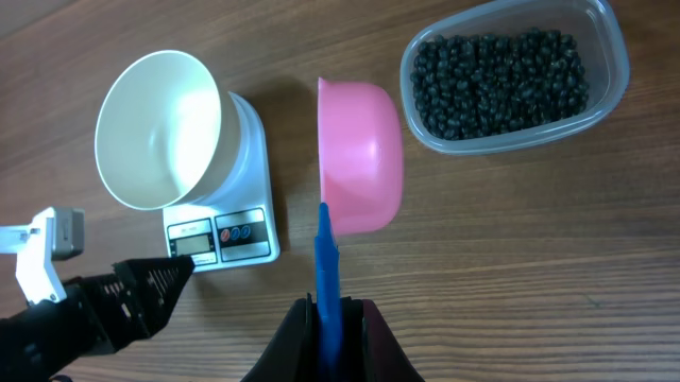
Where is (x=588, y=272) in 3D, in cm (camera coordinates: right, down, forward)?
(22.1, 7.2, 29.9)

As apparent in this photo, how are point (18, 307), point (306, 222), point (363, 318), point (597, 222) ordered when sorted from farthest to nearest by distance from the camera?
point (18, 307), point (306, 222), point (597, 222), point (363, 318)

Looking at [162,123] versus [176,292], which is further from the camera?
[162,123]

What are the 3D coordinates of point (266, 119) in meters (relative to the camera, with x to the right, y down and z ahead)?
(-0.087, -0.088, 0.425)

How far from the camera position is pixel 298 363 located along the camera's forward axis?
0.205 ft

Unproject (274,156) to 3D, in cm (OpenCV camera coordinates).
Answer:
(-7.4, -4.1, 41.6)

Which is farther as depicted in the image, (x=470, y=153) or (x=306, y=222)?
(x=306, y=222)

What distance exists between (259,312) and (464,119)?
304mm

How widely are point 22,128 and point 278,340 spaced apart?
2.473 ft

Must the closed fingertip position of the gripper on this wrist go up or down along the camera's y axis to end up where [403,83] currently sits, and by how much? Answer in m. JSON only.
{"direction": "up", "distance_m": 0.127}

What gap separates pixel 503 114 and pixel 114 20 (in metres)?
0.589

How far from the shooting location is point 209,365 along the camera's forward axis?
417 mm

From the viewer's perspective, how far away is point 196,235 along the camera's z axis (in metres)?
0.417

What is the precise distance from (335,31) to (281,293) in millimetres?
313

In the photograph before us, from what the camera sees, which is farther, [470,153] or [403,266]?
[403,266]

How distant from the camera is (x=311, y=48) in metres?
0.415

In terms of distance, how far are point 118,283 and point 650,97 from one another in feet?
1.587

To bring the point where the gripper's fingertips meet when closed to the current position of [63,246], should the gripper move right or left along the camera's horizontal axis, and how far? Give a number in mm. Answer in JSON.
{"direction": "left", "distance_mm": 225}

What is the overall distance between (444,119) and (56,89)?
634mm

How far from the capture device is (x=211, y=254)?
1.346 feet

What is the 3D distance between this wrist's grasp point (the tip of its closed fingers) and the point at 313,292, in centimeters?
29.9

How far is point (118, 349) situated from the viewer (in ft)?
0.906

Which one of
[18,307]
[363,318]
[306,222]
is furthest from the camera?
[18,307]

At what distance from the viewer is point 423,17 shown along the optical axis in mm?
373

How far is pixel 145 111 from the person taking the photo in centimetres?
39.8

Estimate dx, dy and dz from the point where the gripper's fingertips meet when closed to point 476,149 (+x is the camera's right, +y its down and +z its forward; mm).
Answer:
(112, -68, 179)

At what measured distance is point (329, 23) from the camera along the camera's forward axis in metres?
0.411
